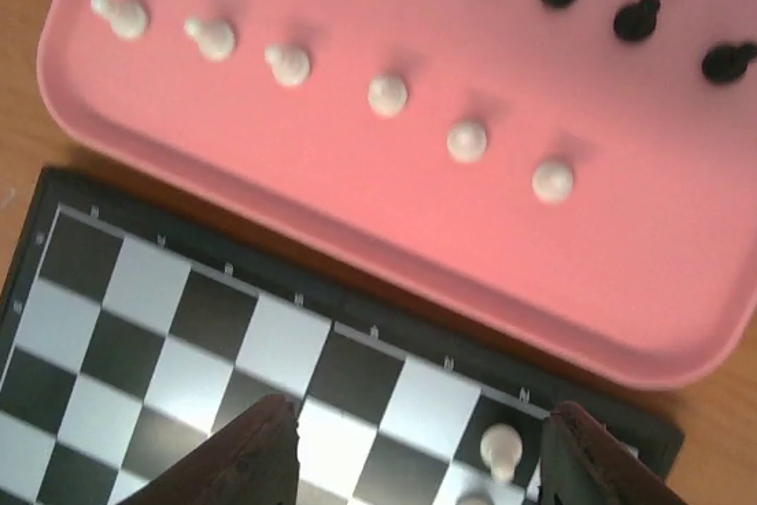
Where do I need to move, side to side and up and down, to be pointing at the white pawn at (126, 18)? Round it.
left: 0.13m and up: 0.06m
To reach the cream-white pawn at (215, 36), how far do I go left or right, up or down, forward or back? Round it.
left: 0.09m, up: 0.05m and forward: 0.16m
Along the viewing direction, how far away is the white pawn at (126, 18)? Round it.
approximately 0.22m
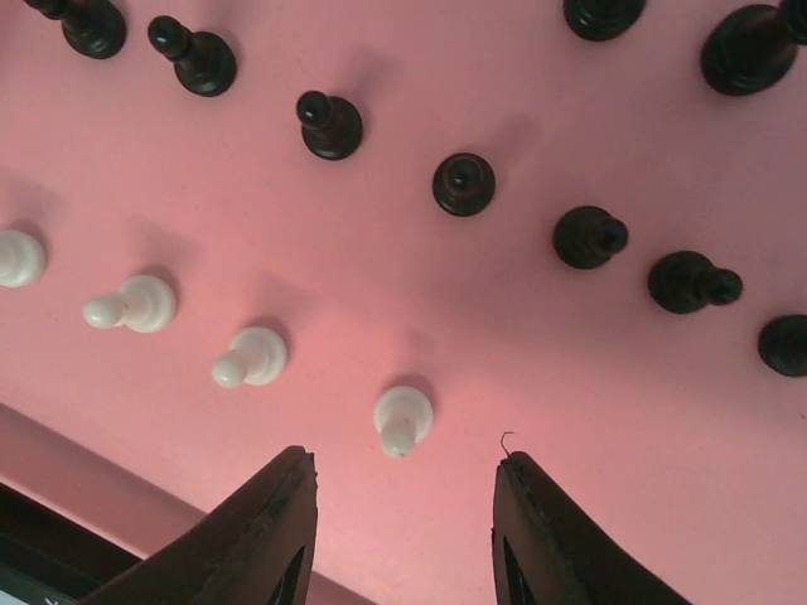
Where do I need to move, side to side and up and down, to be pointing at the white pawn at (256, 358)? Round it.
left: 0.04m and up: 0.00m
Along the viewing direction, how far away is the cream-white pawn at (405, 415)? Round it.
approximately 0.13m
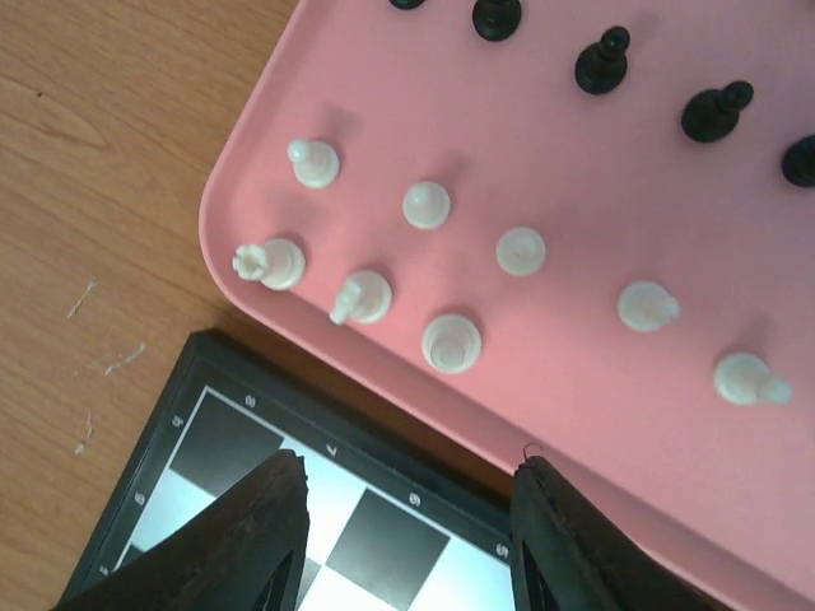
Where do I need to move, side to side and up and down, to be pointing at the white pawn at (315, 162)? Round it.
left: 0.03m and up: 0.04m
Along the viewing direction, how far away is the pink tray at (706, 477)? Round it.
approximately 0.16m
